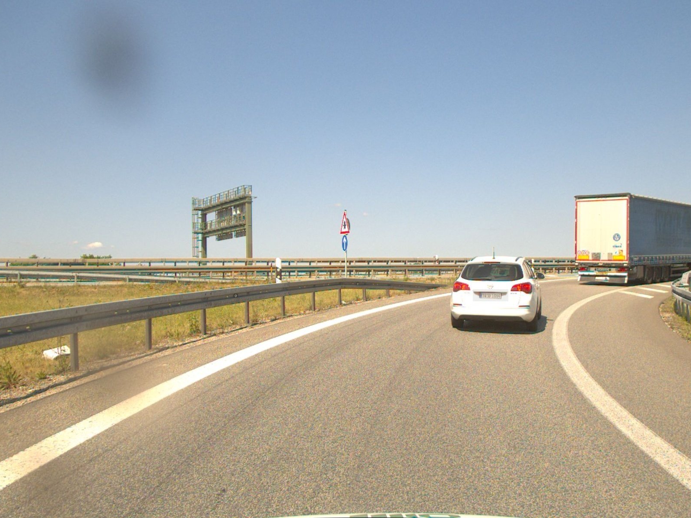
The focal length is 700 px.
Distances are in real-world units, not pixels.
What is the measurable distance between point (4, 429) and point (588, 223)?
29976 millimetres

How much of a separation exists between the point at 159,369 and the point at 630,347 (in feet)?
24.7

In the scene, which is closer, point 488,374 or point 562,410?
point 562,410

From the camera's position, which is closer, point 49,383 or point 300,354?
point 49,383

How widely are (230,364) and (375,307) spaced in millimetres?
9340

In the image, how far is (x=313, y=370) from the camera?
28.9 feet

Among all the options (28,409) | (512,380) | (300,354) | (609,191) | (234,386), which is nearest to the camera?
(28,409)

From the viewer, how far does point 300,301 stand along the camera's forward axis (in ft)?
65.9

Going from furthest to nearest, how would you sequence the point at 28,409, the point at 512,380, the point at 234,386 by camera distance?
the point at 512,380, the point at 234,386, the point at 28,409

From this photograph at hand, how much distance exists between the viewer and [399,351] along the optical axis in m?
10.6

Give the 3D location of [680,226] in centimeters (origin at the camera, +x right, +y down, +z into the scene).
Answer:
(1815, -167, 3716)

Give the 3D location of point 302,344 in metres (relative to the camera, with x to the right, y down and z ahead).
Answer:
(-0.66, 1.28, 10.98)

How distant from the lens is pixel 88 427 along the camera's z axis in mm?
5734

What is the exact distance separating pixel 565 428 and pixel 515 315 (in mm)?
7188

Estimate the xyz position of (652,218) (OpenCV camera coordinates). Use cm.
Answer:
(1498, -187, 3355)

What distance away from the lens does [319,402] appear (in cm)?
691

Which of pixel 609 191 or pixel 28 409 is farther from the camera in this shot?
pixel 609 191

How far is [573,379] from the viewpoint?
8580 mm

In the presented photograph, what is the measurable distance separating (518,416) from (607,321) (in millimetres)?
10282

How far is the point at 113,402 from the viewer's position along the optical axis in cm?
674

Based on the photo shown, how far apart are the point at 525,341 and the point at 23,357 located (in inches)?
318

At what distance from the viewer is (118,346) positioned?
10.7 metres

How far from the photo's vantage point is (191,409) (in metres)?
6.55
